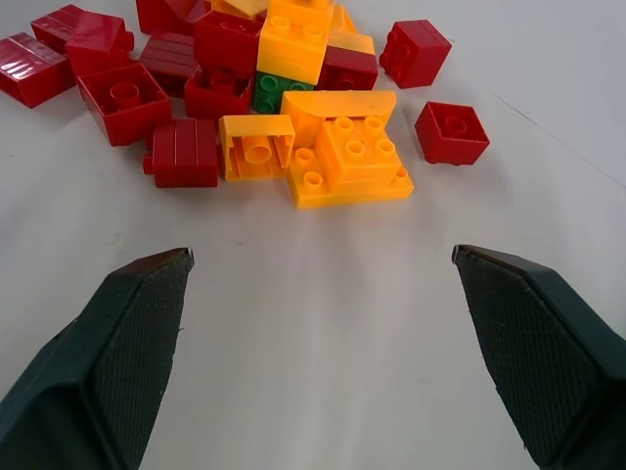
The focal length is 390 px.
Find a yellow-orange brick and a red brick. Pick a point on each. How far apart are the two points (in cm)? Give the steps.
Yellow-orange brick: pixel (295, 41), depth ≈ 18.0 cm
Red brick: pixel (222, 95), depth ≈ 18.6 cm
Gap across the image ≈ 4.2 cm
Depth gap = 18.6 - 18.0 = 0.6 cm
Distance = sqrt(gap across the image^2 + depth gap^2) = sqrt(4.2^2 + 0.6^2) = 4.2 cm
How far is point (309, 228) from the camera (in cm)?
18.5
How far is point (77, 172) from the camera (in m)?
0.180
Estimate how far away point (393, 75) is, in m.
0.252
